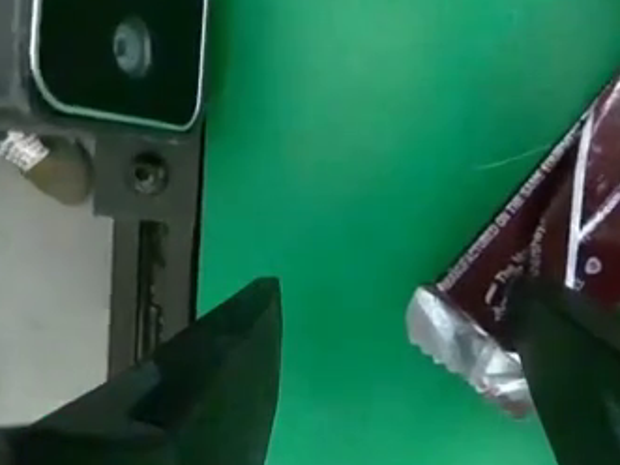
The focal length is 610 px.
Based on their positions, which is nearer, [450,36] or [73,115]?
[73,115]

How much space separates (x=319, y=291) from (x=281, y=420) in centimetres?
2.8

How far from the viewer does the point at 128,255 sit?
0.129m

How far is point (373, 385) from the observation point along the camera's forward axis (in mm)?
122

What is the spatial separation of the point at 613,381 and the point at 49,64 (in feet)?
0.269

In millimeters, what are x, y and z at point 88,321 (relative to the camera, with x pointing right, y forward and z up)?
(-48, 139, -19)

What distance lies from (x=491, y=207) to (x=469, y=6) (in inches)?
1.49

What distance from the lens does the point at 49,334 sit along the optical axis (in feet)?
0.460

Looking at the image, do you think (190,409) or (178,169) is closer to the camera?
(190,409)

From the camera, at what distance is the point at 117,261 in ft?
0.427

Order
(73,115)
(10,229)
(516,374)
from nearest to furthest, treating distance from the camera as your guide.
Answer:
(73,115)
(516,374)
(10,229)

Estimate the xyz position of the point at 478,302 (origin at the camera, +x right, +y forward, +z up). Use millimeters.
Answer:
(30, 108, -12)

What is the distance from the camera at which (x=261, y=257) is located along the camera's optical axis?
12.5cm

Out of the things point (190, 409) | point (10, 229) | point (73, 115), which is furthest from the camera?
point (10, 229)

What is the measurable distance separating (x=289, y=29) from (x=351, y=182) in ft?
0.107

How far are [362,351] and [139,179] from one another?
0.186 ft

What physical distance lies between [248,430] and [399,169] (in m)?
0.057

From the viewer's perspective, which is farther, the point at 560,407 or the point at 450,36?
the point at 450,36

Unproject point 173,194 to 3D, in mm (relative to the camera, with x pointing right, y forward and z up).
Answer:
(-27, 125, 8)

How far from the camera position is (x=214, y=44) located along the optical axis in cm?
12.2

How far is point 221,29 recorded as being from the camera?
12.2 cm

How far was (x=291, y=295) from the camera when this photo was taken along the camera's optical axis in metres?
0.124

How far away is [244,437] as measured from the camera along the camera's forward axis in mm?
82
